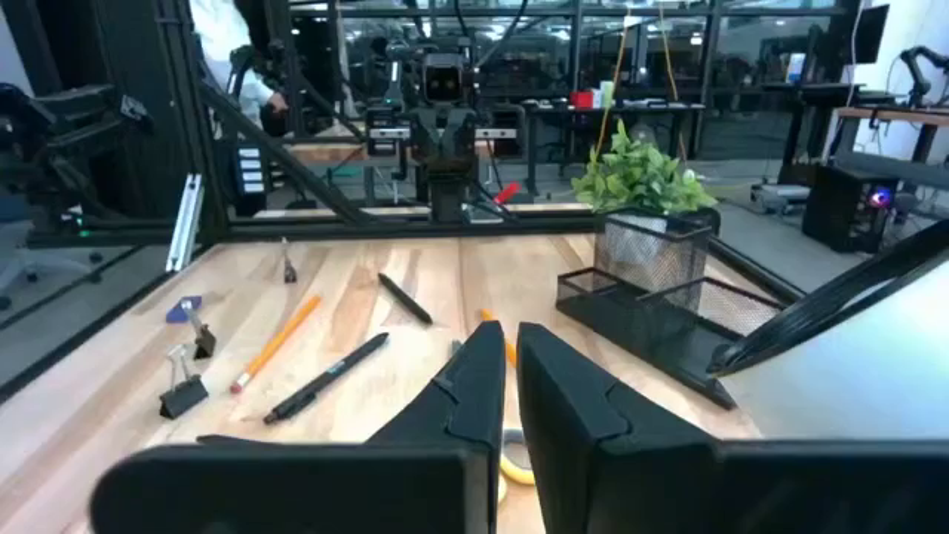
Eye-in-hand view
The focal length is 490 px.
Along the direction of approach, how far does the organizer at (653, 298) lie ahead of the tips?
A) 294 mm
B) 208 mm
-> A)
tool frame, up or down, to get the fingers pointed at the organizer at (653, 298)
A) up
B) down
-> B)
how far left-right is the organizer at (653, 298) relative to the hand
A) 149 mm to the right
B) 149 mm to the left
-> A)
